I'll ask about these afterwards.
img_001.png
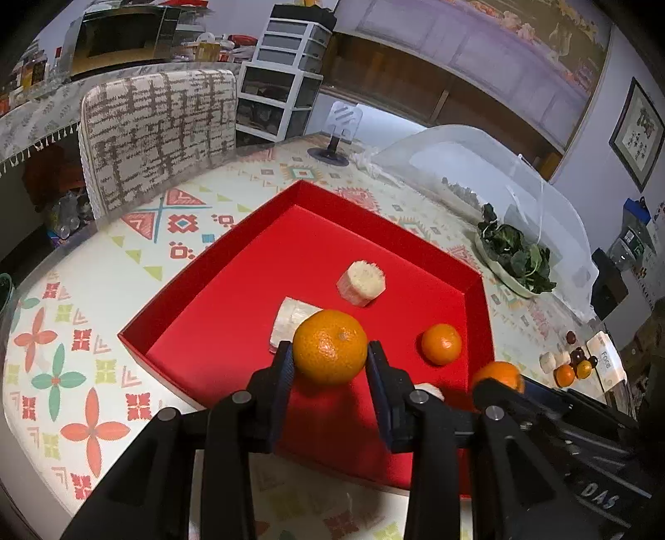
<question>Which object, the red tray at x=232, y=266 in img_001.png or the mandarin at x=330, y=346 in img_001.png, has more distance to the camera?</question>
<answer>the red tray</answer>
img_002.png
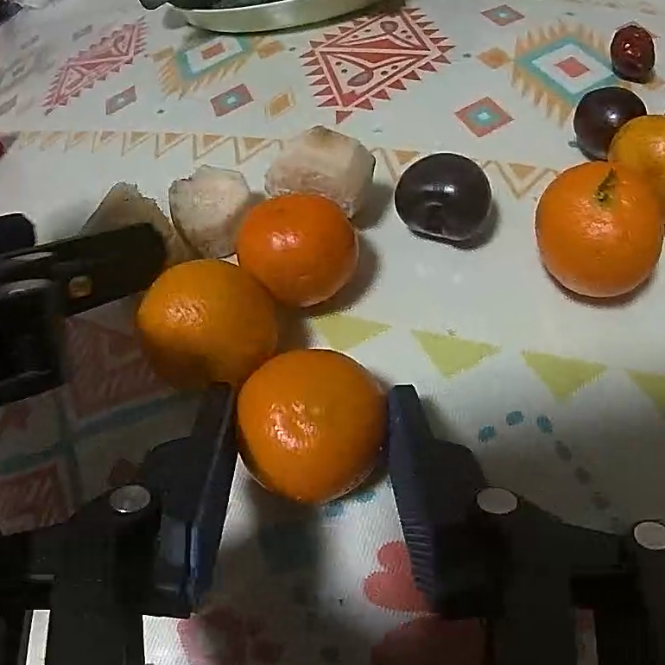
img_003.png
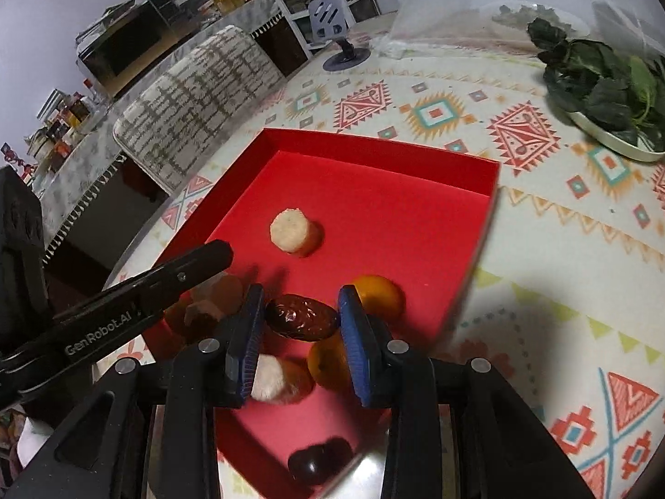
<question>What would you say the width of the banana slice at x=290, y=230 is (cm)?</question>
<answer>3.8 centimetres</answer>
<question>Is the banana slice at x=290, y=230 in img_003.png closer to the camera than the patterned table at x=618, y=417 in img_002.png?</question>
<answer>nope</answer>
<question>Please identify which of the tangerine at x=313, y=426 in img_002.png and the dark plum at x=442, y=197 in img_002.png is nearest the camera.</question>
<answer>the tangerine</answer>
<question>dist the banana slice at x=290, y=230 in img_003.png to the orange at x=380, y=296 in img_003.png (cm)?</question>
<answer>8.4 centimetres</answer>
